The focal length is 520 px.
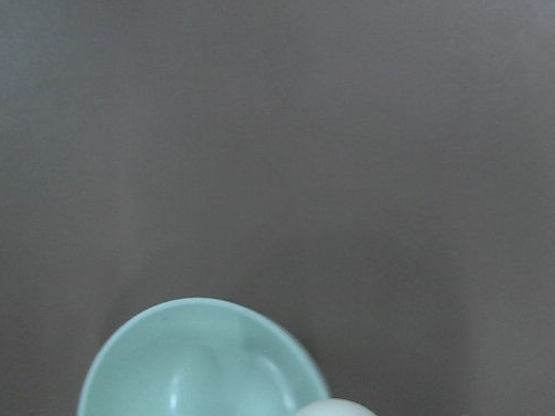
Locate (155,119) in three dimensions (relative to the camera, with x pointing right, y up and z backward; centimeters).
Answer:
(-7.7, 5.6, -33.1)

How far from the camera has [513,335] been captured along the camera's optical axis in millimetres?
256

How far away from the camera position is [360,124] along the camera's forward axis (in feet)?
0.957

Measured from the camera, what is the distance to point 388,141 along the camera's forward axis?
28.6cm

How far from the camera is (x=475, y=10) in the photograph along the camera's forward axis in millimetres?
280

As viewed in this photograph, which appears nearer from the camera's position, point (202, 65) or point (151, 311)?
point (151, 311)

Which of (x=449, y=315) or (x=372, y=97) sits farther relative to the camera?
(x=372, y=97)

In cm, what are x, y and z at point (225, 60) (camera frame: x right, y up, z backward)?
(-3.2, 9.1, -32.1)

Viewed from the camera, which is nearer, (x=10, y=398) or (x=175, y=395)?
(x=175, y=395)

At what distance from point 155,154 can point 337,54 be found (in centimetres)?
12.8

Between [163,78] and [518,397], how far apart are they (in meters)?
0.274

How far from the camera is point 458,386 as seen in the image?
260mm

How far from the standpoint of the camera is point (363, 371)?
27.5cm

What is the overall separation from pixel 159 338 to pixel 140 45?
192 millimetres

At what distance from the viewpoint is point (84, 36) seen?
355 mm

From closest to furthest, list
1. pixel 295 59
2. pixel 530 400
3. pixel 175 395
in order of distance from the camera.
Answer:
pixel 530 400
pixel 175 395
pixel 295 59

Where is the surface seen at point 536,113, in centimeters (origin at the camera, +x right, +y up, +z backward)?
(13.4, 4.9, -26.5)

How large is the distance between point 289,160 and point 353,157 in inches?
1.47

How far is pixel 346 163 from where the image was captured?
0.956 ft

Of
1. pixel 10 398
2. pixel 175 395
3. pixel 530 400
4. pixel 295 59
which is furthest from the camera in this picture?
pixel 10 398

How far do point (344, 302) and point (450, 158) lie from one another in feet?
0.317

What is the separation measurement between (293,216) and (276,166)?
0.104ft

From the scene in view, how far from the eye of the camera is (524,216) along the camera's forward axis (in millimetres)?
261
